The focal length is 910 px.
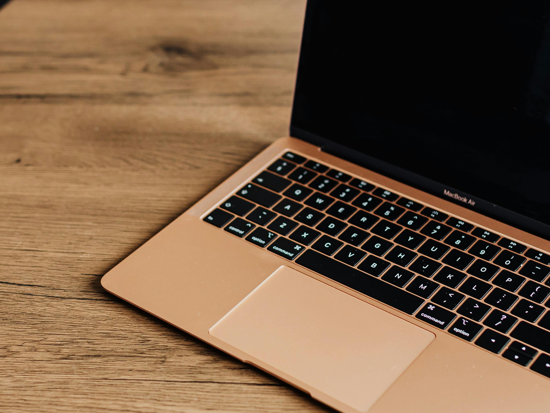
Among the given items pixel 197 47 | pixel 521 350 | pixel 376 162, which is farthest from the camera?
pixel 197 47

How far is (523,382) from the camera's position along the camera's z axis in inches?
23.0

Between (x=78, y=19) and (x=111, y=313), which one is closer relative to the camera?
(x=111, y=313)

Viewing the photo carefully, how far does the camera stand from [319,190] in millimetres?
729

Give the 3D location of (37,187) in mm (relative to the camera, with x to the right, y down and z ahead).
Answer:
(-196, -15, 752)

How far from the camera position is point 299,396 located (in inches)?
23.4

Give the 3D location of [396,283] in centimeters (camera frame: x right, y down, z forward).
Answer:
(9, 5, 65)

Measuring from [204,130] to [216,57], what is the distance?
13 centimetres

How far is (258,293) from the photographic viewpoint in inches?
25.6

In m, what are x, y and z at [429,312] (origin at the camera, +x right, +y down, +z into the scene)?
(0.11, 0.07, 0.63)

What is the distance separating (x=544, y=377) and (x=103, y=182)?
0.38 meters

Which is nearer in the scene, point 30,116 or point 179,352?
point 179,352

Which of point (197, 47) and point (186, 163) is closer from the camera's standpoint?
point (186, 163)

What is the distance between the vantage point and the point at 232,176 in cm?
75

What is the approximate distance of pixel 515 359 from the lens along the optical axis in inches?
23.6

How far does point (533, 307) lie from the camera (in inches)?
24.9

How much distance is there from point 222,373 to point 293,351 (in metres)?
0.05

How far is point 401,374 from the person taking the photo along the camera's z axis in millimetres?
592

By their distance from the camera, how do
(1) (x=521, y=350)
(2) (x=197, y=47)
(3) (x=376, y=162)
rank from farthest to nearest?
(2) (x=197, y=47) > (3) (x=376, y=162) > (1) (x=521, y=350)

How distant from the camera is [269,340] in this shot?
62 cm

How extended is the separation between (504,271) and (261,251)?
18cm

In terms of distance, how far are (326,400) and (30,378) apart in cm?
19

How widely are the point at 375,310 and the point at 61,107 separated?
38cm
